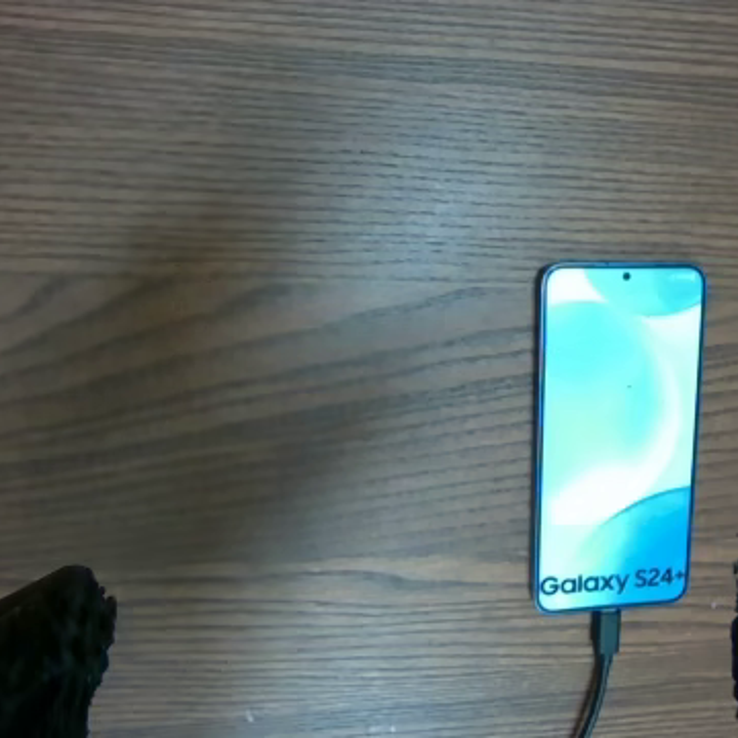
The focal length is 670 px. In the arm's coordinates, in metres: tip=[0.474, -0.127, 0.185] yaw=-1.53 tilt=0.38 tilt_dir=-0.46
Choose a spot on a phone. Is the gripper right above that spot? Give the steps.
Phone: at (622, 310)
Spot straight below the gripper: (342, 395)
Error right in the image ~ 0.120 m
Error up in the image ~ 0.035 m
Image right, in the arm's axes = (cos(yaw), sin(yaw)) = (cos(-1.53), sin(-1.53)) = (0.041, -0.999)
Image up, in the arm's axes = (-sin(yaw), cos(yaw)) = (0.999, 0.041)
Move = error right * image right + error up * image up = 0.120 * (0.041, -0.999) + 0.035 * (0.999, 0.041) = (0.040, -0.118) m
New position = tip + move = (0.474, -0.127) + (0.040, -0.118) = (0.514, -0.245) m
Length of the move = sqrt(0.040**2 + (-0.118)**2) = 0.125 m
Lined up (within 0.02 m)? 0.125 >= 0.02, so no
